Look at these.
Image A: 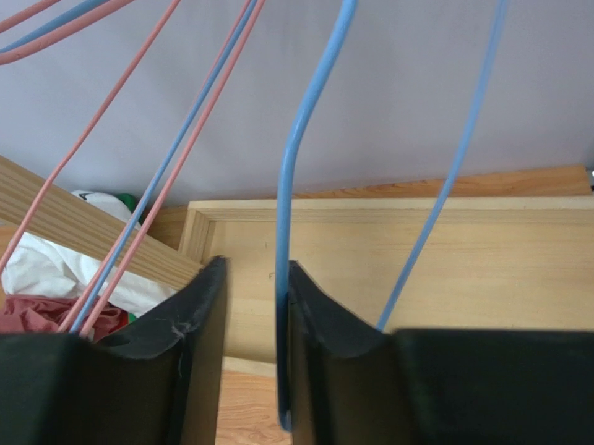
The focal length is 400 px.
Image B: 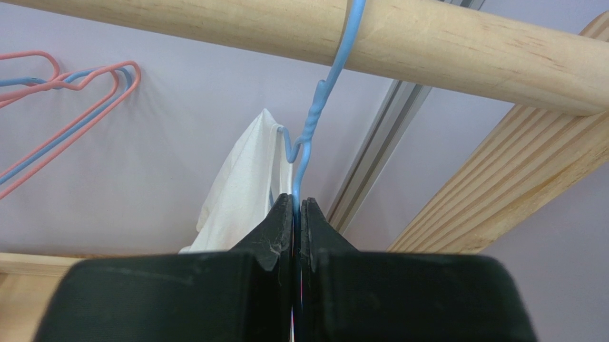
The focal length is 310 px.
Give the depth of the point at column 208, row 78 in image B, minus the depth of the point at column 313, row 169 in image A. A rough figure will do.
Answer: -22 cm.
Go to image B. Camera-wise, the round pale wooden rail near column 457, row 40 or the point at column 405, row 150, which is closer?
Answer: The round pale wooden rail near column 457, row 40.
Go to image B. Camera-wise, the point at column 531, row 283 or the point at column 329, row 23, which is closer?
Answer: The point at column 329, row 23.
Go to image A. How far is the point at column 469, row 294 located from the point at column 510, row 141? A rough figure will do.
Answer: About 19 cm.
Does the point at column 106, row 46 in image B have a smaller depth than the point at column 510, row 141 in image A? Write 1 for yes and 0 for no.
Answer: 1
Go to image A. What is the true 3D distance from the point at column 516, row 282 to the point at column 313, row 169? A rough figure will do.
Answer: About 28 cm.
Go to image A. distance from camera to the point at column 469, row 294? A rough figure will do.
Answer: About 51 cm.
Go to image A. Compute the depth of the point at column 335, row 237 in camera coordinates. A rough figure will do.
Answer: About 58 cm.
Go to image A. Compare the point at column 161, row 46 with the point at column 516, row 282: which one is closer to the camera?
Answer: The point at column 161, row 46.
